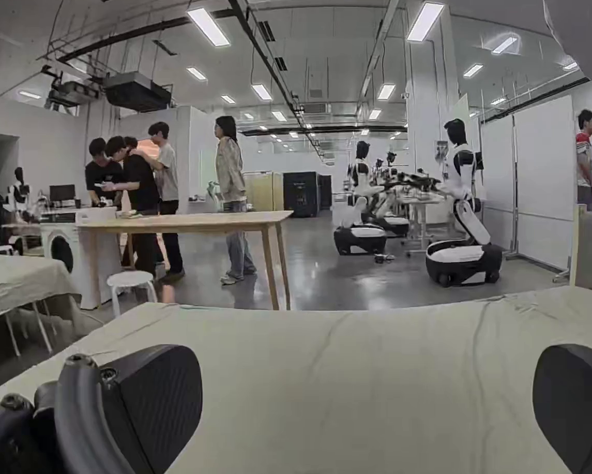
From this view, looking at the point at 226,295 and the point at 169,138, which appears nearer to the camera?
the point at 226,295

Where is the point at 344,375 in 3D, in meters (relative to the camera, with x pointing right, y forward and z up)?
(0.109, 0.710, -0.361)

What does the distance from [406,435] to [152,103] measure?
308.46 inches

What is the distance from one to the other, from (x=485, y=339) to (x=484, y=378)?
20.7 centimetres

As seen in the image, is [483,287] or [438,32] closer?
[483,287]

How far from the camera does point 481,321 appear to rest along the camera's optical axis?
84.9 cm

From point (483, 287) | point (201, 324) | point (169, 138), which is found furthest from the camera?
point (169, 138)

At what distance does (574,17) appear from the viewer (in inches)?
25.00

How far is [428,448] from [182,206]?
7254mm

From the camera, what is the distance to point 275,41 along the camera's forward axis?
689.2 centimetres

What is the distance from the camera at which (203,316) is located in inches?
45.29

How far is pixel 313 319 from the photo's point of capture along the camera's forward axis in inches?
42.57

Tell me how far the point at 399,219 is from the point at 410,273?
2.10 metres

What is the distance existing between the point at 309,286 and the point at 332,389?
7.410 feet

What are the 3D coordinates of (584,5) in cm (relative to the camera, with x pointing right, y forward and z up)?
(120.4, 54.6, 102.3)

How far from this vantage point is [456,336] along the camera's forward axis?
794 millimetres

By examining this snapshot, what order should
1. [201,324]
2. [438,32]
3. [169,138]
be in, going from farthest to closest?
[169,138], [438,32], [201,324]

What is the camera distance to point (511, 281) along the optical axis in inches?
86.78

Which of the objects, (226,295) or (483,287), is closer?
(483,287)

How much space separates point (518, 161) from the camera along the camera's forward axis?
264.8 cm

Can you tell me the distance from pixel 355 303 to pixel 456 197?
1.27m

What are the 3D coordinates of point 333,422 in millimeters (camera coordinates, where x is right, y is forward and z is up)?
(57, 543, -390)

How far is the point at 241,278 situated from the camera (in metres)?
3.34
